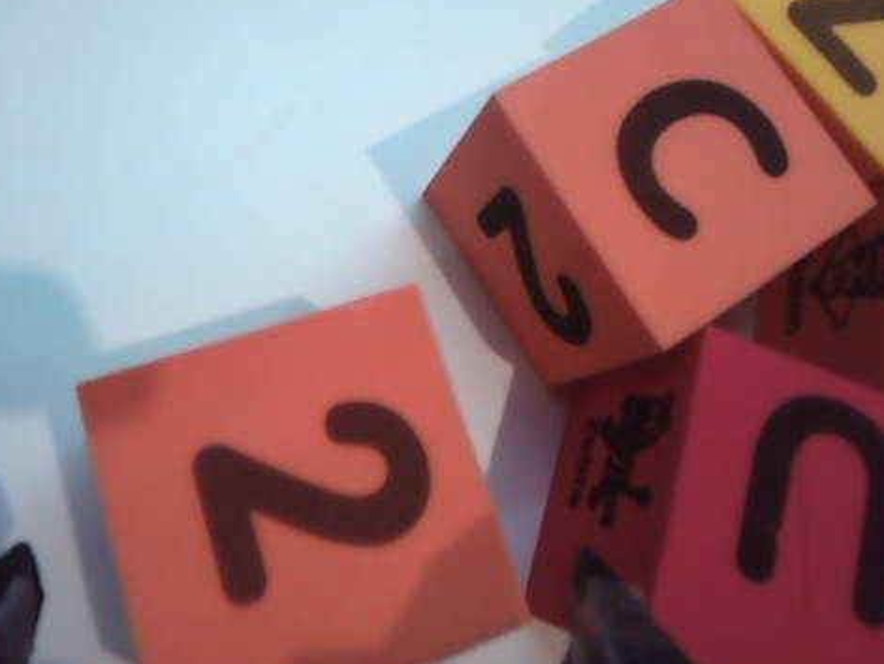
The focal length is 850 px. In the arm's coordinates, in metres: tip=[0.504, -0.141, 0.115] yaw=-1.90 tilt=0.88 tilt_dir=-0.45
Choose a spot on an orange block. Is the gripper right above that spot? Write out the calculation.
Orange block: pixel (307, 537)
Where the gripper would land: (291, 576)
Offset right in the image ≈ 0.002 m
Offset up in the image ≈ 0.005 m
Image right, in the arm's axes = (cos(yaw), sin(yaw)) = (cos(-1.90), sin(-1.90)) = (-0.323, -0.946)
Image up, in the arm's axes = (-sin(yaw), cos(yaw)) = (0.946, -0.323)
Move = offset right × image right + offset up × image up = 0.002 × (-0.323, -0.946) + 0.005 × (0.946, -0.323) = (0.004, -0.004) m
New position = tip + move = (0.504, -0.141) + (0.004, -0.004) = (0.508, -0.145) m
Distance to move = √(0.004² + (-0.004)²) = 0.006 m
Lined up (within 0.02 m)? 0.006 < 0.02, so yes
